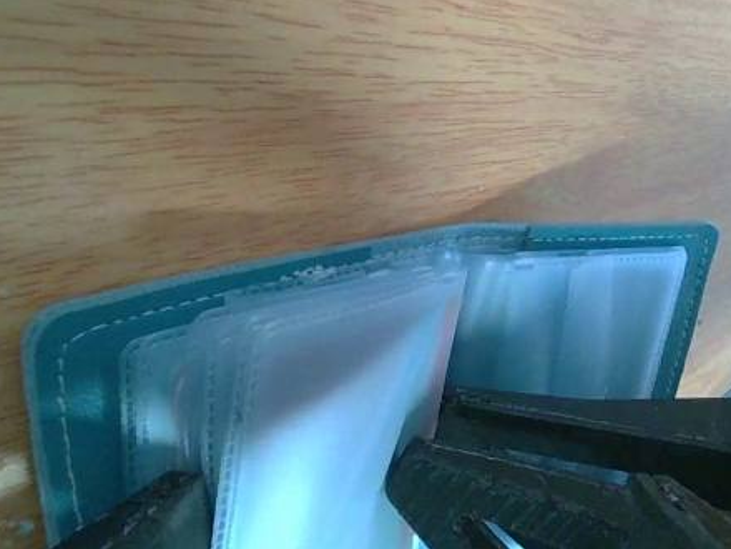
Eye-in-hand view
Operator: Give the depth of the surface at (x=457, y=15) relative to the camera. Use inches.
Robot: 4.7 in
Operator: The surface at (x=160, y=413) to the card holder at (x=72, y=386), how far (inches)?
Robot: 0.5 in
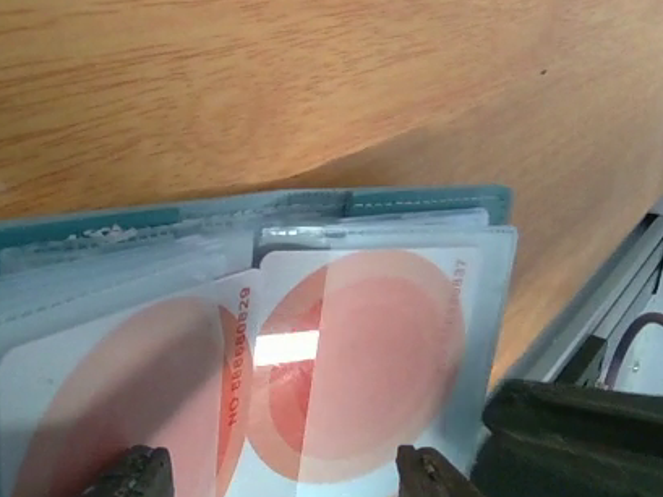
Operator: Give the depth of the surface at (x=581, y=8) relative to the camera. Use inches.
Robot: 9.4 in
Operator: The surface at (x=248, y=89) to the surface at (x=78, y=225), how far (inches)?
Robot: 1.6 in
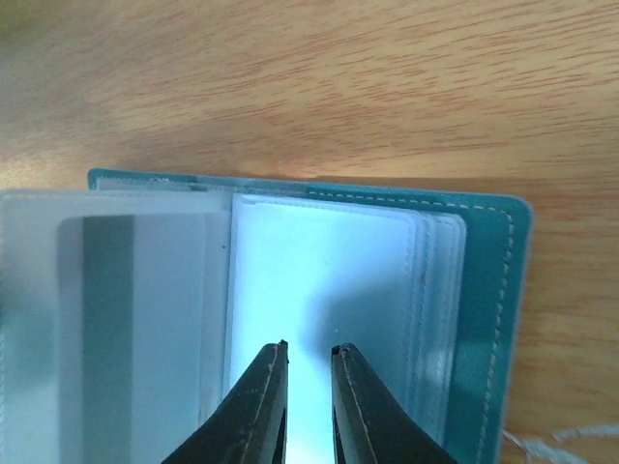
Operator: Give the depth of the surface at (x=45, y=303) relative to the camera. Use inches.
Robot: 2.9 in
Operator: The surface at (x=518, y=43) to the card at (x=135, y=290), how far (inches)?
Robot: 4.2 in
